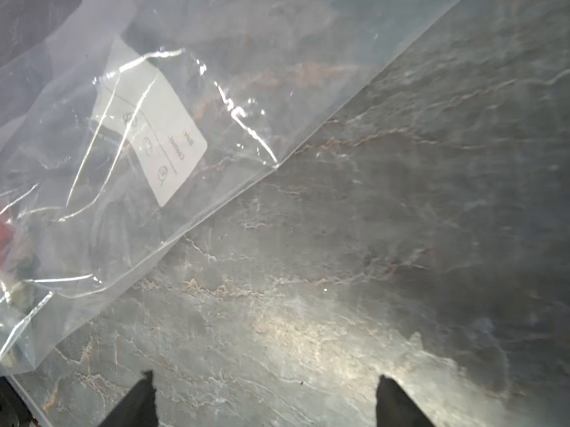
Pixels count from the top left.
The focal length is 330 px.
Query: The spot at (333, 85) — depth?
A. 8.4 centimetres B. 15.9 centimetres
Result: B. 15.9 centimetres
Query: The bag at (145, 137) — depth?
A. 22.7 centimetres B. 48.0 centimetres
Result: A. 22.7 centimetres
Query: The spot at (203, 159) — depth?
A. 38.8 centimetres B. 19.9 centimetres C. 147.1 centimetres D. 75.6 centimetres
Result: B. 19.9 centimetres
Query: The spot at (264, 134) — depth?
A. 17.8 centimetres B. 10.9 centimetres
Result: A. 17.8 centimetres
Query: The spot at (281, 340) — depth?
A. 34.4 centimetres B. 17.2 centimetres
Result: B. 17.2 centimetres
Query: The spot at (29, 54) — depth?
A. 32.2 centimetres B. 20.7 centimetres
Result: A. 32.2 centimetres
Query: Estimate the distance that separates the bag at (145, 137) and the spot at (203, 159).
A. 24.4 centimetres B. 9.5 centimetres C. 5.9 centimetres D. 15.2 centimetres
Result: C. 5.9 centimetres
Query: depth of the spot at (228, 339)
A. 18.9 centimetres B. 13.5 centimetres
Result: A. 18.9 centimetres
